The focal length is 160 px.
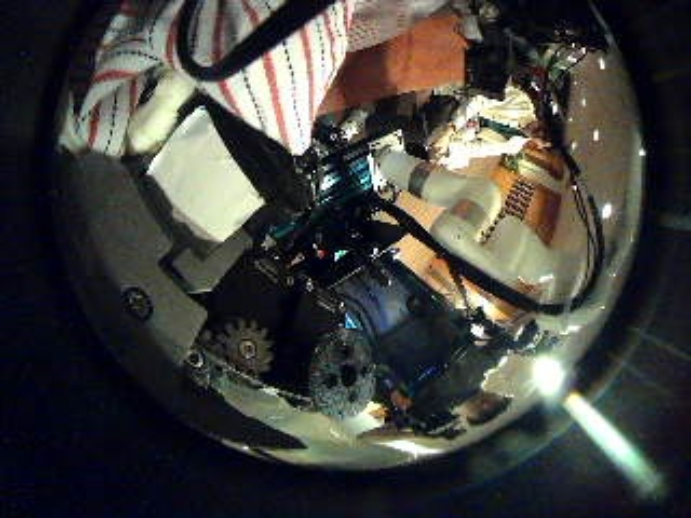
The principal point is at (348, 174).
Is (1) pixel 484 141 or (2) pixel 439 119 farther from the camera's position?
(1) pixel 484 141

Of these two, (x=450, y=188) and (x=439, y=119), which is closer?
(x=450, y=188)

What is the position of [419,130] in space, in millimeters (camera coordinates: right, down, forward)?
(359, -220, 758)

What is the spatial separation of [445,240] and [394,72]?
1.171ft

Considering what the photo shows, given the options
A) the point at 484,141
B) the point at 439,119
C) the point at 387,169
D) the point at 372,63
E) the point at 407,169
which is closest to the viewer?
the point at 372,63

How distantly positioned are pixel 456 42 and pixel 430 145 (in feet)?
1.90

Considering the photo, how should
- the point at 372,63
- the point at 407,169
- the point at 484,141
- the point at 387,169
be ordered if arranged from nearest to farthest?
the point at 372,63 → the point at 407,169 → the point at 387,169 → the point at 484,141

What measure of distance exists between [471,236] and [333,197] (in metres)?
0.33

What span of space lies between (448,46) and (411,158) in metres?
0.40

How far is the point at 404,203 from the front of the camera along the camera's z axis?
1.98 metres

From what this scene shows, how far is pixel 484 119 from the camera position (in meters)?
0.80

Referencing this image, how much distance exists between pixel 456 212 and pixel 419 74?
13.53 inches

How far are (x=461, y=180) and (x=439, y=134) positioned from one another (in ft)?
1.93

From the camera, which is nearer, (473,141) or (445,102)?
(445,102)

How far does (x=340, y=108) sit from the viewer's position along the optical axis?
11.58 inches

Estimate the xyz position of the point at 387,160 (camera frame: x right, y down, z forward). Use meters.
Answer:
(0.107, -0.038, 0.434)

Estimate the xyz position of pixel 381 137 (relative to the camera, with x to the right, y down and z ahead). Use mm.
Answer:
(91, -103, 439)

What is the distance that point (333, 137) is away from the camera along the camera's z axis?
0.42 metres

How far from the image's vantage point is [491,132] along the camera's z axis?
2.664 feet

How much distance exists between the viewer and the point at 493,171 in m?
3.90

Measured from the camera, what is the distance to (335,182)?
421mm

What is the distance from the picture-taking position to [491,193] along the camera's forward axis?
235mm

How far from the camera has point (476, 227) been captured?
0.21 metres
